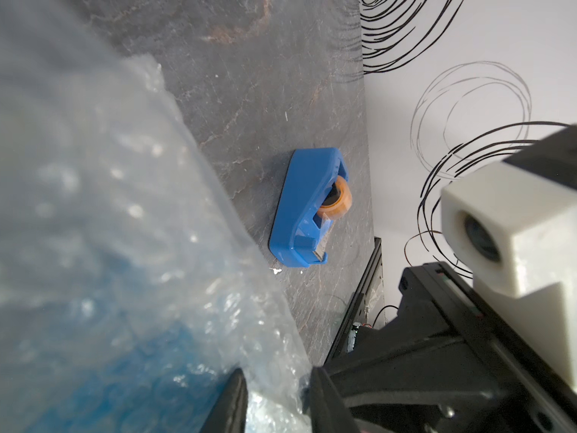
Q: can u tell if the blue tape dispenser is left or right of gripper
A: Right
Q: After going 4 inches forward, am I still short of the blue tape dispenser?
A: Yes
